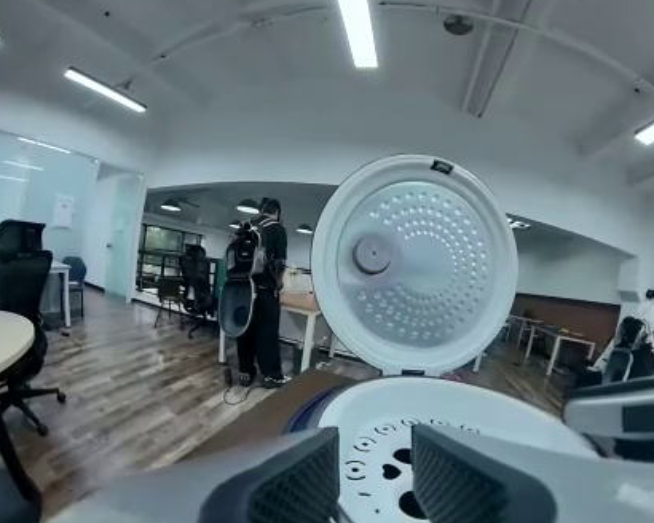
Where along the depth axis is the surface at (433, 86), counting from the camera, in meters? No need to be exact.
about 2.54 m
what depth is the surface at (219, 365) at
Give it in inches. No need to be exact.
about 86 in
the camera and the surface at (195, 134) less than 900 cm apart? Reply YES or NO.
YES
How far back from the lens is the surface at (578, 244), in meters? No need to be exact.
about 3.11 m
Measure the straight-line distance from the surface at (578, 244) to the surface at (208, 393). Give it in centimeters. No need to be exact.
about 599 cm
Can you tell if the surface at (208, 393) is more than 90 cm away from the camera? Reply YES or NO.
YES
